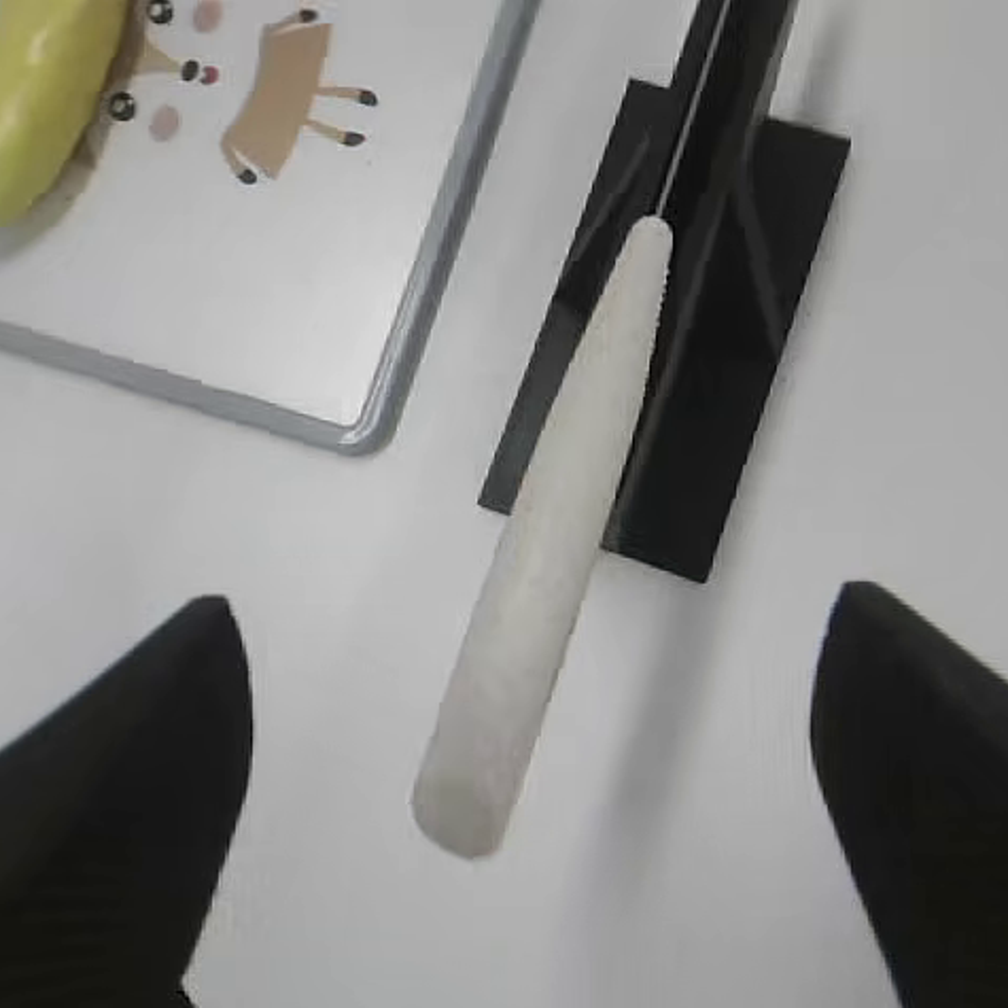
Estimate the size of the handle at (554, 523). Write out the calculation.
Real size ≈ 13.0 cm
Edges: (446, 850), (657, 218)
Size in pixels = √((657 - 446)² + (850 - 218)²) = 666 px
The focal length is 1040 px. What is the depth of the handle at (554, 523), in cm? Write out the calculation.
Distance = focal length · real size / size in pixels = 1040 · 13.0 / 666 = 20.3 cm
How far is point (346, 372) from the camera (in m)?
0.351
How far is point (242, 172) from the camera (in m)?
0.365
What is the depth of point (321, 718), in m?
0.339
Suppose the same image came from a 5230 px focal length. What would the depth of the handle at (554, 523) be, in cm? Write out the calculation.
Distance = focal length · real size / size in pixels = 5230 · 13.0 / 666 = 102.1 cm
